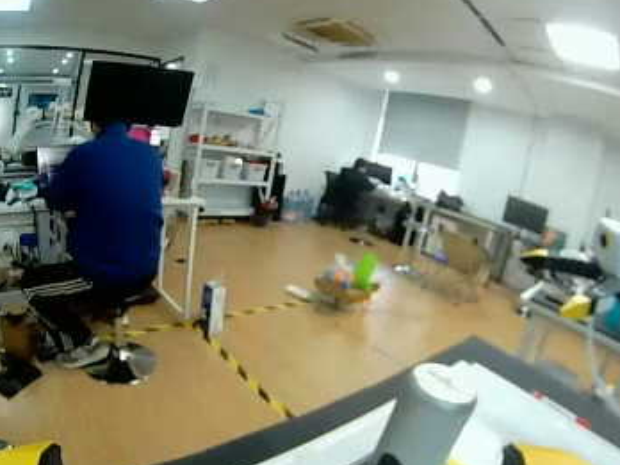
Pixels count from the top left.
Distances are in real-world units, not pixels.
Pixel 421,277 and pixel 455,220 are 1.25 m apart.
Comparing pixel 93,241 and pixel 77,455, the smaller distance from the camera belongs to pixel 77,455.
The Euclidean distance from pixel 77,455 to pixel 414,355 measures 2.02 m.
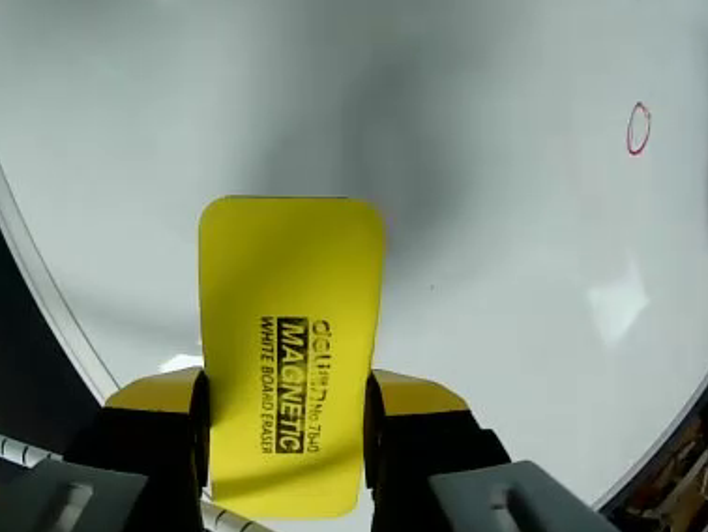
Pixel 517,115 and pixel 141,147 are 0.19 m apart.
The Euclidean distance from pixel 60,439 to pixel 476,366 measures 0.24 m.
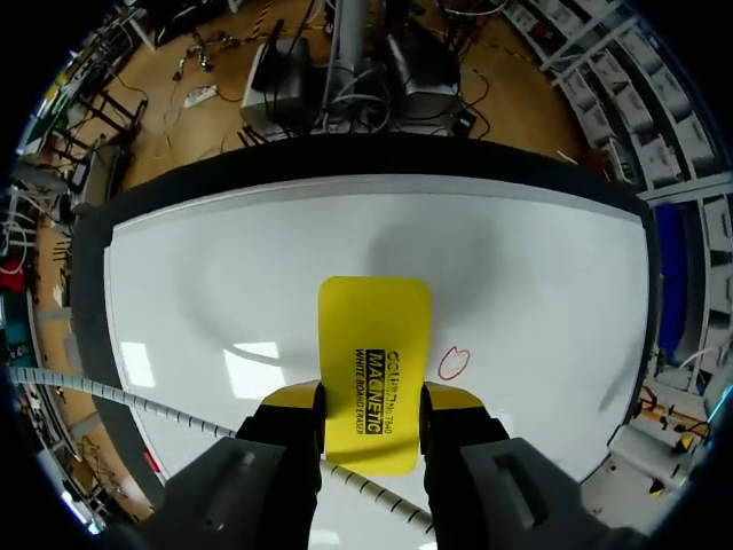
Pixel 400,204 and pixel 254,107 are 0.80 m apart.
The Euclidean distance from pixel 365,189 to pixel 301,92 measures 0.75 m.
